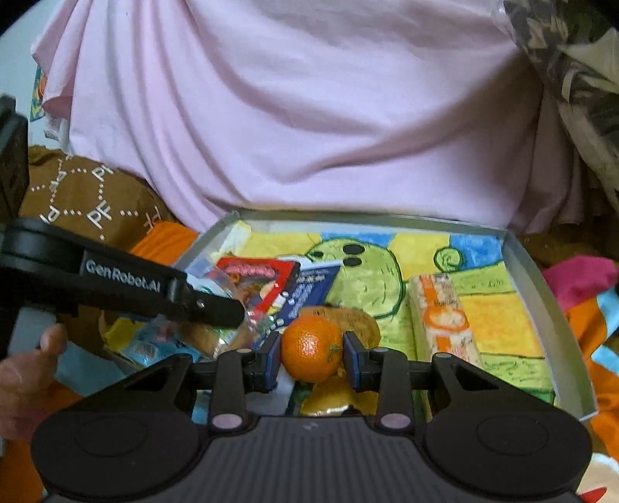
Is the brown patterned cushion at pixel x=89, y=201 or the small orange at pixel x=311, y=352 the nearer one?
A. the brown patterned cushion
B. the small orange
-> B
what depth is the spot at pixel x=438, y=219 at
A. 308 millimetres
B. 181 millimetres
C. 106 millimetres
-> A
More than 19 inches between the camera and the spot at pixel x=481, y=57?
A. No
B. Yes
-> A
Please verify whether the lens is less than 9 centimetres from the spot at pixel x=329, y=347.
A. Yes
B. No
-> B
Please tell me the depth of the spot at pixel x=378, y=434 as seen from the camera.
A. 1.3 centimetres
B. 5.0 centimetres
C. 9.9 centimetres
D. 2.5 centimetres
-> B
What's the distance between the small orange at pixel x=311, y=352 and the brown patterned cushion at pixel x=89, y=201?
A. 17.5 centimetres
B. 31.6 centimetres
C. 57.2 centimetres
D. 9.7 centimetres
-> B
